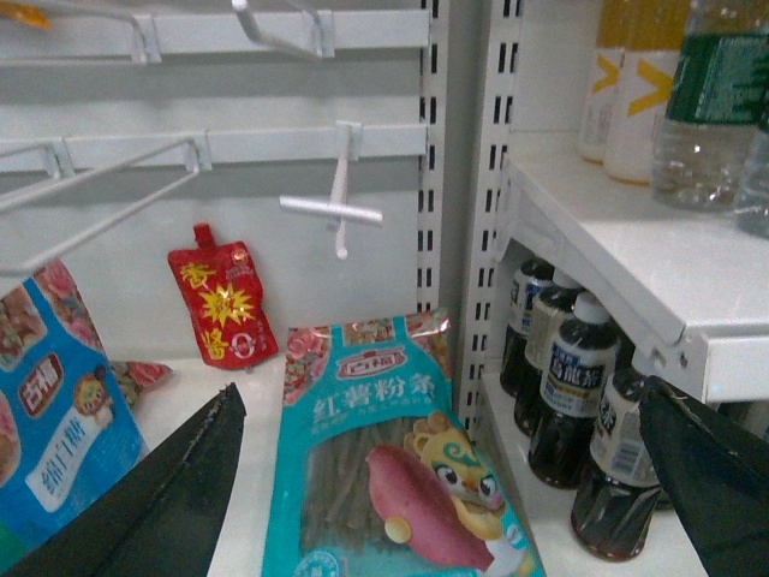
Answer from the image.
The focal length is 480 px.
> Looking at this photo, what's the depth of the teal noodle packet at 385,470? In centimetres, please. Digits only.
39.4
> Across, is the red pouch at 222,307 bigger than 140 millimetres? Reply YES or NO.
NO.
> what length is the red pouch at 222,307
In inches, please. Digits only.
7.1
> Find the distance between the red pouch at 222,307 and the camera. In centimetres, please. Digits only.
56.3
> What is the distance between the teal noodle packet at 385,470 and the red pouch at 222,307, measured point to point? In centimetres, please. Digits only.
28.8
